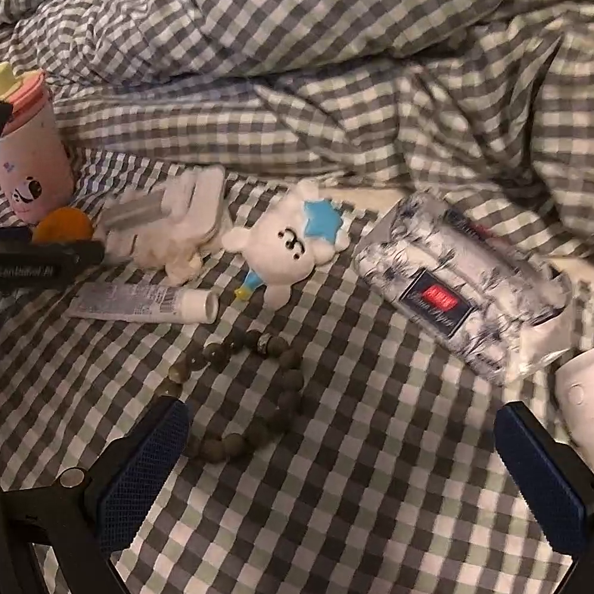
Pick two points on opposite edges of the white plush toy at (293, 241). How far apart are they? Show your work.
True size ≈ 6.5 cm
Edges: (247, 274), (336, 212)
Size in pixels = √((336 − 247)² + (274 − 212)²) = 108 px
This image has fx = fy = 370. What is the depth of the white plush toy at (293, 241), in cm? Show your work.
Distance = focal length × true size / size in pixels = 370 × 6.5 / 108 = 22.3 cm
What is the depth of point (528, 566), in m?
0.126
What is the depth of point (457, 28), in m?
0.183
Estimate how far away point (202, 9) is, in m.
0.186
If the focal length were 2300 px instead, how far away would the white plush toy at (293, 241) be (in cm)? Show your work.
Distance = focal length × true size / size in pixels = 2300 × 6.5 / 108 = 138.4 cm
